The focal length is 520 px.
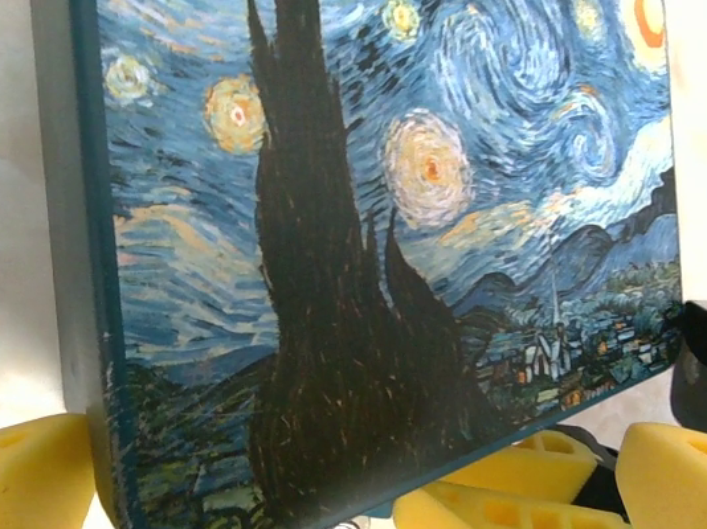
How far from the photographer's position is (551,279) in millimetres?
122

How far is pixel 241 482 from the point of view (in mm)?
83

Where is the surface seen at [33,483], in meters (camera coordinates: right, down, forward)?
(-0.048, 0.033, 0.078)

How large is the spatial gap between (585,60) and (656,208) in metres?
0.050

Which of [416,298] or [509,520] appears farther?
[509,520]

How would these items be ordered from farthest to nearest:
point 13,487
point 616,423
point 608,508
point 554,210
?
1. point 616,423
2. point 608,508
3. point 554,210
4. point 13,487

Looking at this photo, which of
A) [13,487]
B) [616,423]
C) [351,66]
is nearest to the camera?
[13,487]

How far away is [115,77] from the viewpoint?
74 millimetres

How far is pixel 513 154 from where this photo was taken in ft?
0.385

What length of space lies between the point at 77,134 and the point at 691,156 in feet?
1.277

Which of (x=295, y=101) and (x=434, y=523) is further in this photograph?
(x=434, y=523)

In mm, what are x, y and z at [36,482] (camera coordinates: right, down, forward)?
(-48, 33, 79)

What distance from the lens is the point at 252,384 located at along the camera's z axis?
8.4cm

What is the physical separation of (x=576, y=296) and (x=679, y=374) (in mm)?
65

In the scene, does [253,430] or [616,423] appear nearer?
[253,430]

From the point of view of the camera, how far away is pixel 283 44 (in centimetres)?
8.7

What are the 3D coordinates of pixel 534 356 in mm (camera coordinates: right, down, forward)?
(41, 21, 118)

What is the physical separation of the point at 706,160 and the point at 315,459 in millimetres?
391

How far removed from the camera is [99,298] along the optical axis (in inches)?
2.90

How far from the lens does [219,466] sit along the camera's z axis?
81 mm

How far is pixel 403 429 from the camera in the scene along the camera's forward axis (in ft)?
0.325

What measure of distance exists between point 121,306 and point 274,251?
0.025 m
